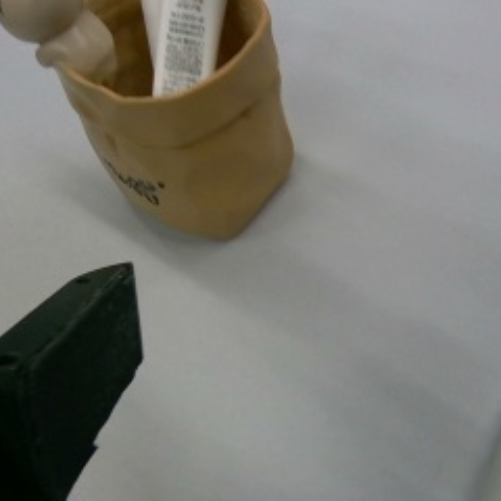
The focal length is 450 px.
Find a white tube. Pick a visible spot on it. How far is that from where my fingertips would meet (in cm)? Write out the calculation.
Where the fingertips would meet: pixel (331, 285), depth ≈ 11.2 cm
White tube: pixel (191, 26), depth ≈ 14.7 cm
Ahead = object depth − fingertip depth = 14.7 − 11.2 = 3.5 cm
Right of the fingertips ≈ -4.3 cm
Down from the fingertips ≈ -8.2 cm
Total distance = √(ahead² + right² + down²) = √(3.5² + (-4.3)² + (-8.2)²) = 9.9 cm
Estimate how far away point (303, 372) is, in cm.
16.1
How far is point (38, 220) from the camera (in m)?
0.212
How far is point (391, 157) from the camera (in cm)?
20.9
